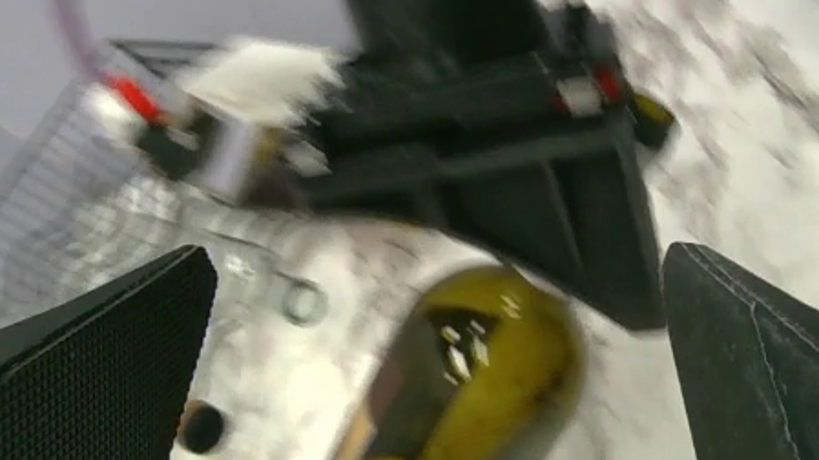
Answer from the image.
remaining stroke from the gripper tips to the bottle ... 2.7 centimeters
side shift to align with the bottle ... 0.2 centimeters to the right
